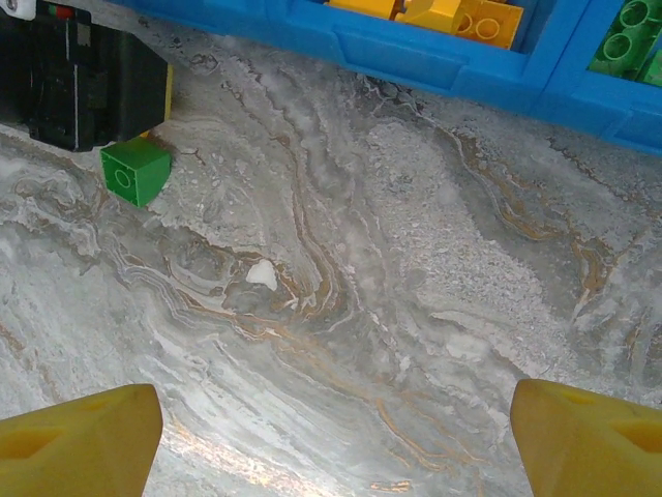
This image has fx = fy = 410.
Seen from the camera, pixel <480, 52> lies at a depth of 0.20 m.
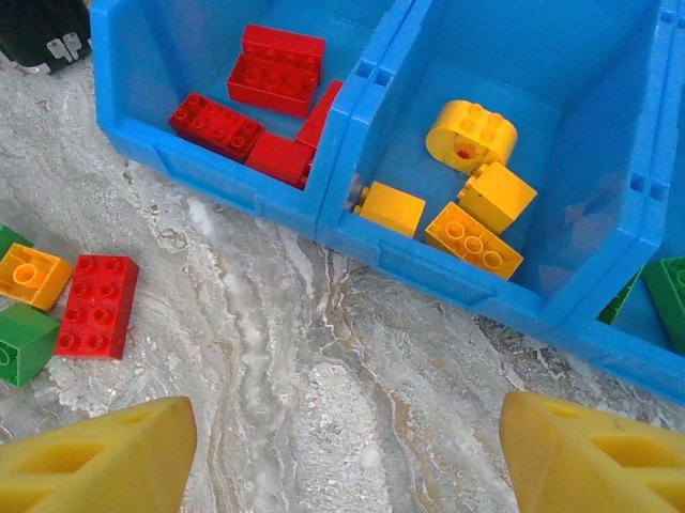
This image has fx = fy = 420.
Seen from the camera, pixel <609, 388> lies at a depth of 0.29 m.
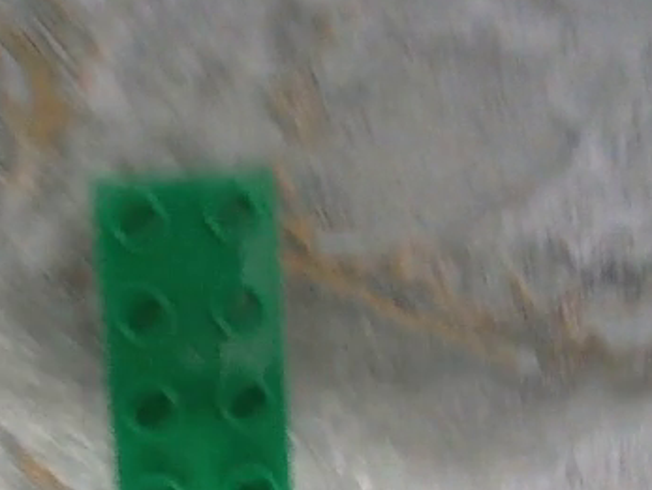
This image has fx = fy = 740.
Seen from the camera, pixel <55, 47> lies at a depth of 0.14 m.
